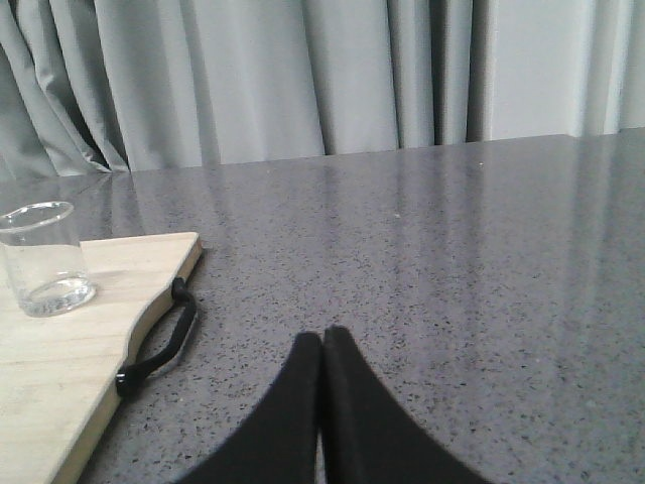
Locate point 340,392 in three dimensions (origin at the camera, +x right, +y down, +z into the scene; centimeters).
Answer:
(0.2, 2.8, 8.6)

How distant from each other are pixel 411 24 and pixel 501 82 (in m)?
0.151

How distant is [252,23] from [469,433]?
1.972 ft

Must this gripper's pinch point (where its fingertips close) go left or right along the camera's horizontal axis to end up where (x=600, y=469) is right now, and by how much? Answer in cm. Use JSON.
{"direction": "right", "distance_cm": 10.7}

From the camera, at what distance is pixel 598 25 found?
65.3 cm

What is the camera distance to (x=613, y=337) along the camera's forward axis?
0.890 ft

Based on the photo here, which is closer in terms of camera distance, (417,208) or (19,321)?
(19,321)

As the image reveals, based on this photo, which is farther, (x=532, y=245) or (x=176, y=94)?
(x=176, y=94)

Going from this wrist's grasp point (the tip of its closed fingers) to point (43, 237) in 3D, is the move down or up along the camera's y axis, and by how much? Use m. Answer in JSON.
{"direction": "up", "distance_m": 0.028}

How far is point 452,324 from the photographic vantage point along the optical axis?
29.5 cm

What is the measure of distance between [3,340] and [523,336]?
0.300 m

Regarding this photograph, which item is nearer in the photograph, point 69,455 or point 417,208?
point 69,455

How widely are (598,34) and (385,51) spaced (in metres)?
0.279

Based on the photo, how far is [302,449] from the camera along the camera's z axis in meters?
0.069

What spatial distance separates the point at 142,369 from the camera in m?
0.262

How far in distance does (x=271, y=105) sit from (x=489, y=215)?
37.9 cm

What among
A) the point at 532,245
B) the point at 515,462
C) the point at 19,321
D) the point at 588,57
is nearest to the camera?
the point at 515,462

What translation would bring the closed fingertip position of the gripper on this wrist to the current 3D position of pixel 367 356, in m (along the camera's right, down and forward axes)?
(0.022, 0.037, 0.156)

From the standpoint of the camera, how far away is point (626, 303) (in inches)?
11.84

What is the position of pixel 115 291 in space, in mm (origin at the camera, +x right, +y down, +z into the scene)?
(-143, 41, 337)

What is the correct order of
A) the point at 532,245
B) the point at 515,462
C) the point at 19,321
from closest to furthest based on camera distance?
the point at 515,462, the point at 19,321, the point at 532,245

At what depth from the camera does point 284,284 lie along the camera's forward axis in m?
0.361

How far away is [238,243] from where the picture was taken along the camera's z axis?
445mm

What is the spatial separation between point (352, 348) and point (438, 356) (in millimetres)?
180

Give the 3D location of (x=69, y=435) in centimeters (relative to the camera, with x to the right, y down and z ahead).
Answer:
(-10.9, 8.6, 21.1)

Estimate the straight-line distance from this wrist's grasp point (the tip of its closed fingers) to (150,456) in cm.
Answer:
14.6

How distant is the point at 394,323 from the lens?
0.302m
